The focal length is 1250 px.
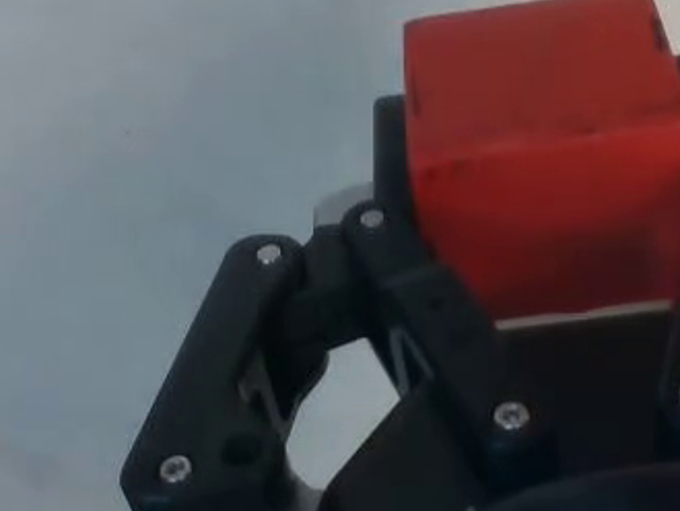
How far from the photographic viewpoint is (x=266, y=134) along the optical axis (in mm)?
414

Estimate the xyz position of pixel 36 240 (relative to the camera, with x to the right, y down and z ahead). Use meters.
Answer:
(-0.109, -0.005, 0.456)

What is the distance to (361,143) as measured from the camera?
41.1 centimetres

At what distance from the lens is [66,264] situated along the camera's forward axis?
461mm

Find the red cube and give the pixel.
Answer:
(553, 145)

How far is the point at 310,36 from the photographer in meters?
0.388

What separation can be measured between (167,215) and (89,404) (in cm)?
10.8

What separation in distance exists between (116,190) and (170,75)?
0.053 meters

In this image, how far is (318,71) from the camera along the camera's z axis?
39.6cm

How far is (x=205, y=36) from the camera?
39.3 centimetres

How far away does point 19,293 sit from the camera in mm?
473

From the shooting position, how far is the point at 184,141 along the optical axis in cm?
41.9

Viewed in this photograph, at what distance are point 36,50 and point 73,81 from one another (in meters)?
0.015

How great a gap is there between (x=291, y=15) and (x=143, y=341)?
0.156 metres

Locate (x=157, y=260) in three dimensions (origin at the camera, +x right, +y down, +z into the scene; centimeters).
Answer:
(-6.6, 0.2, 45.4)
